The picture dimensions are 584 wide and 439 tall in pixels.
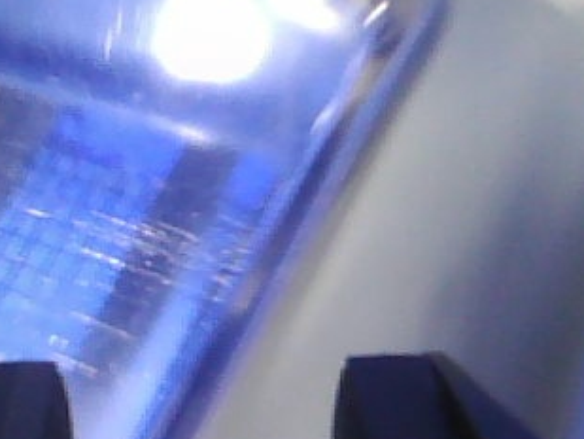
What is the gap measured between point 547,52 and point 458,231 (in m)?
0.058

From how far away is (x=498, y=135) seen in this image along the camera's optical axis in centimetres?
26.4

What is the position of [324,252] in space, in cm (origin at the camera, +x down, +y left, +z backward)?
(0.9, -0.9, -26.9)

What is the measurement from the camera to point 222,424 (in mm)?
241

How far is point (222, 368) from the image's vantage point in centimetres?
23.8

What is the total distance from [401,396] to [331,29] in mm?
228

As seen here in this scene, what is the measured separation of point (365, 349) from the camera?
0.824 ft

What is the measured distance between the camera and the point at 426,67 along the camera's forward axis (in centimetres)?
26.8

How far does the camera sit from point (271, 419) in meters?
0.246

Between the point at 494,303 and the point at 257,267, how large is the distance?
64 mm

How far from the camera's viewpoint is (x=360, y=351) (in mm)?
252

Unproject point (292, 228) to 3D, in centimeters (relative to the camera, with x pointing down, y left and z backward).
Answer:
(0.2, 0.0, -27.4)

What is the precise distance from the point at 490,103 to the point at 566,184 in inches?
1.26

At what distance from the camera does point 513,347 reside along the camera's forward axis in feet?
0.843

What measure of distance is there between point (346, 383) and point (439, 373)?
0.035 feet

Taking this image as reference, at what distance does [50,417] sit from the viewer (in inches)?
4.03

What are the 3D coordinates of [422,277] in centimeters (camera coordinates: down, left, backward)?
(1.5, -3.5, -26.1)

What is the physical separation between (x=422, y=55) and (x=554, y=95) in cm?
3.8
